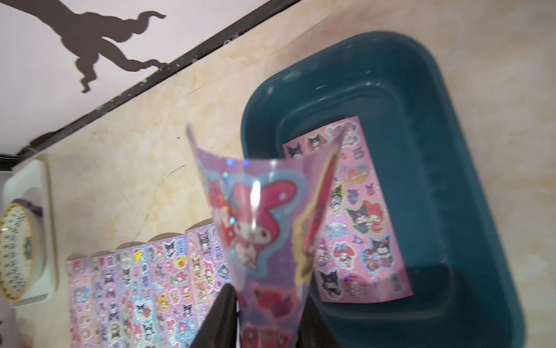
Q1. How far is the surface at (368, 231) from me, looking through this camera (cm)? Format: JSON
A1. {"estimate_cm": 22.5}

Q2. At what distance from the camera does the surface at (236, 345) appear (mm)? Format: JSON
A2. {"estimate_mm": 80}

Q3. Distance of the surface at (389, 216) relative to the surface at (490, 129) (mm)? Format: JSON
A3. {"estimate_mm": 105}

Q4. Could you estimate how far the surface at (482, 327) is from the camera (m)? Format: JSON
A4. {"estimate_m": 0.161}

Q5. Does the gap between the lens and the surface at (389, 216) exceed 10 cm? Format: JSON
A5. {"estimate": true}

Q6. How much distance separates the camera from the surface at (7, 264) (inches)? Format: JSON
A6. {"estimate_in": 19.2}

